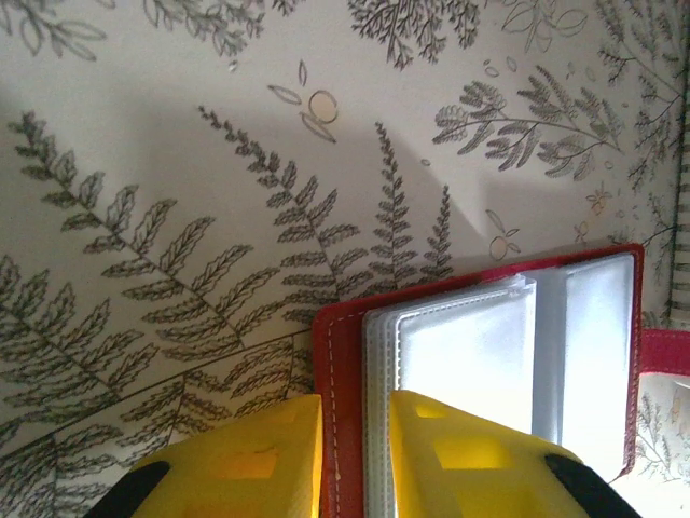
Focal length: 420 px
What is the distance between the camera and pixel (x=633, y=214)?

Around 0.185 m.

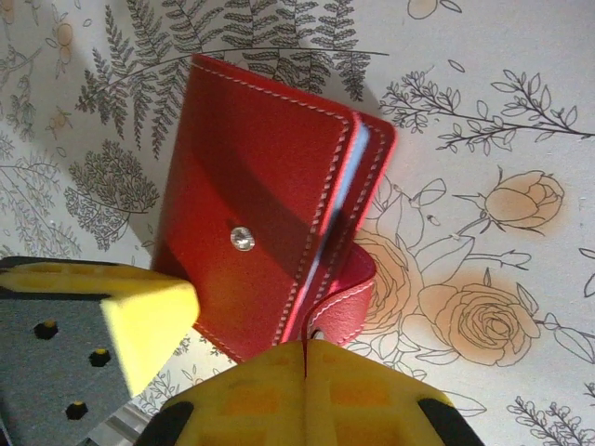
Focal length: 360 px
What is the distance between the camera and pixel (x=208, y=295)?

Around 0.139 m.

